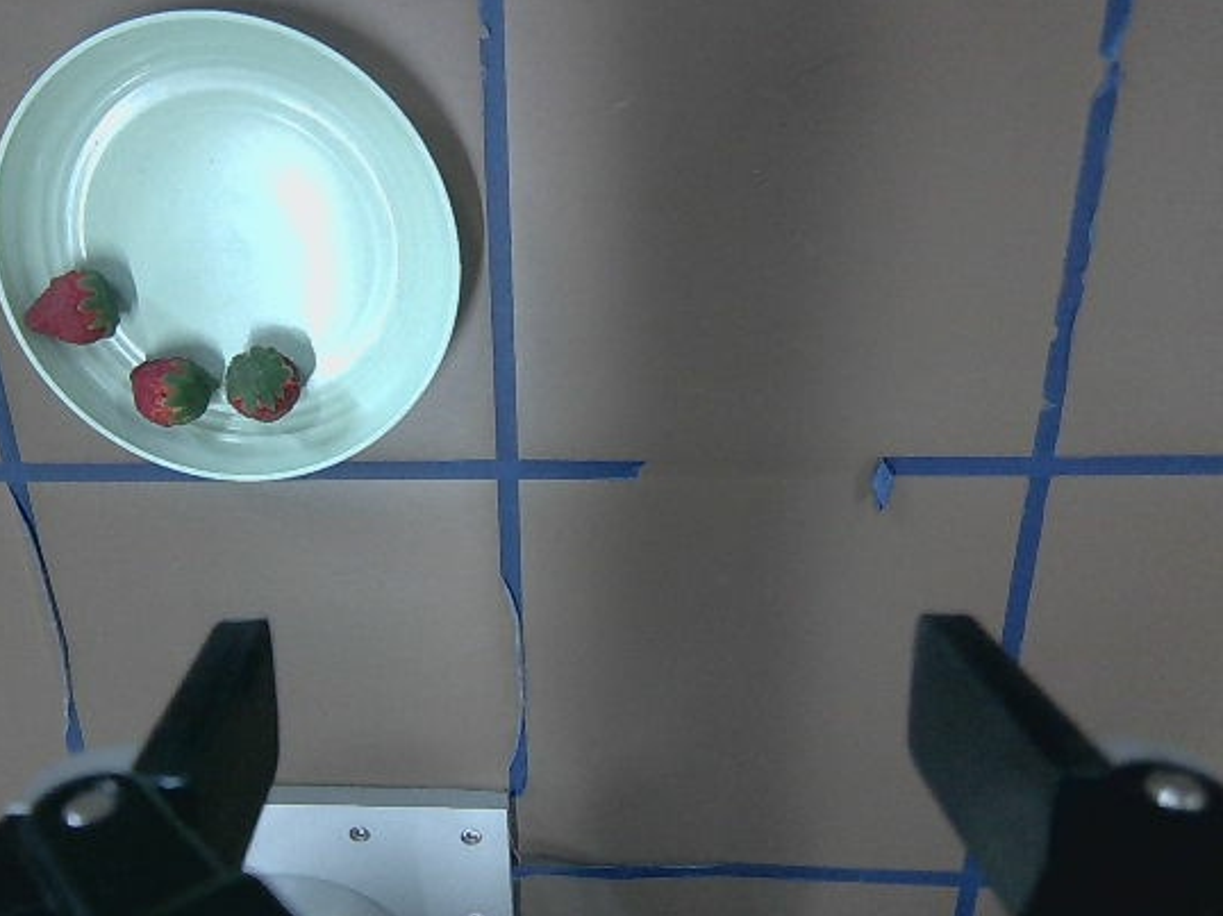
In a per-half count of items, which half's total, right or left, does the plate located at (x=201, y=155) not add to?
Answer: right
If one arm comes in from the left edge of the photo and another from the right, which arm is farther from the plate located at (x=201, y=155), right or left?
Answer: right
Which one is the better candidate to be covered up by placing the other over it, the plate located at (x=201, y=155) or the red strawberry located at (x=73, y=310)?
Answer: the red strawberry
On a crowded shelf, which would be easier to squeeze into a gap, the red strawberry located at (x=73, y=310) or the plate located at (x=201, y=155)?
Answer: the red strawberry
